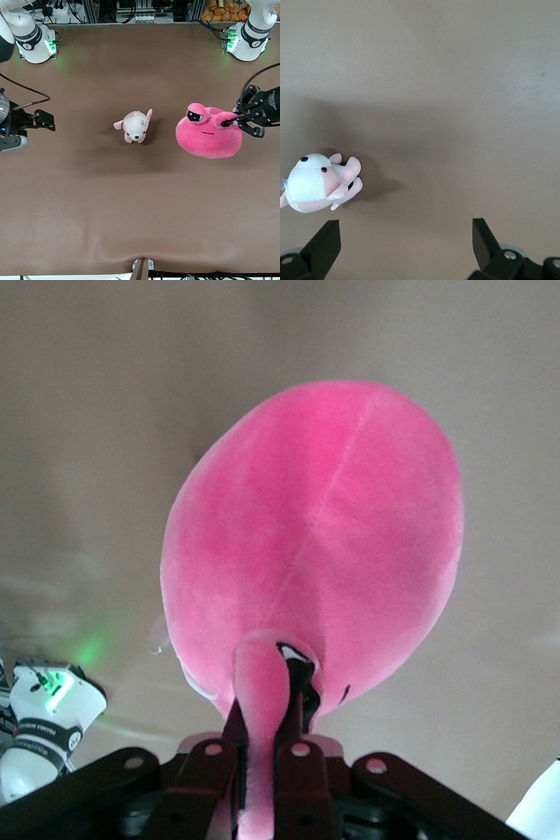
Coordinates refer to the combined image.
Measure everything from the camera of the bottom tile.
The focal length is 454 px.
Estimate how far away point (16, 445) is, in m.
0.64
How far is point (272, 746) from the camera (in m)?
0.13
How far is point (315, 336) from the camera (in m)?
0.47
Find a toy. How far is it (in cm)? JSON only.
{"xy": [316, 549], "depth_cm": 17.2}
